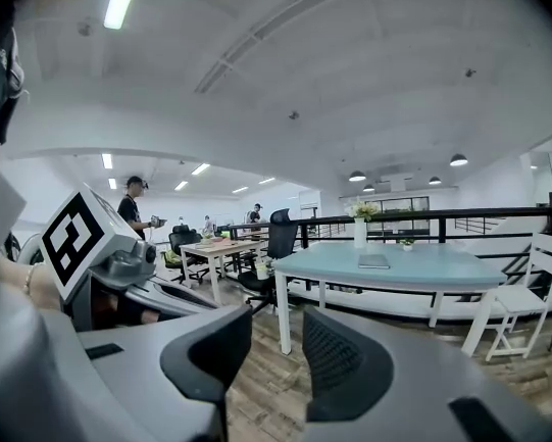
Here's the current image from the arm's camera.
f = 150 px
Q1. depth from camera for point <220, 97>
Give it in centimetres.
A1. ~247.7 centimetres

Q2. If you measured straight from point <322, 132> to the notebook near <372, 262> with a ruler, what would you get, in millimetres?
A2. ~4244 millimetres

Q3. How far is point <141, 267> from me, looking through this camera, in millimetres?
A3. ~118 millimetres

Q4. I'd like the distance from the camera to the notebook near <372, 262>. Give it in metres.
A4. ~0.701 metres

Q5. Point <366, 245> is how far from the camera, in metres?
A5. ~1.172 metres

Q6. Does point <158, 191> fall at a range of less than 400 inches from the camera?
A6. yes

